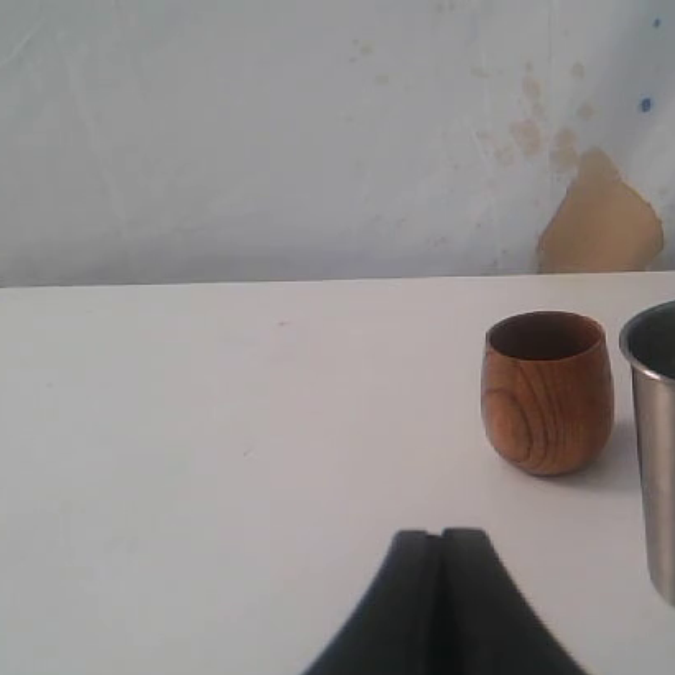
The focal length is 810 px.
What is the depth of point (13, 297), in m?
0.771
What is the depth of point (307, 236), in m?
0.769
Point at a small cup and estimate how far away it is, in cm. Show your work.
Location: (547, 395)
Edges: (547, 311), (547, 474)
Size in pixels = 474 − 311 = 163 px
Actual size ≈ 8.8 cm
Distance from the camera = focal length × actual size / size in pixels = 810 × 8.8 / 163 = 43.7 cm
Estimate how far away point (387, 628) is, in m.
0.087
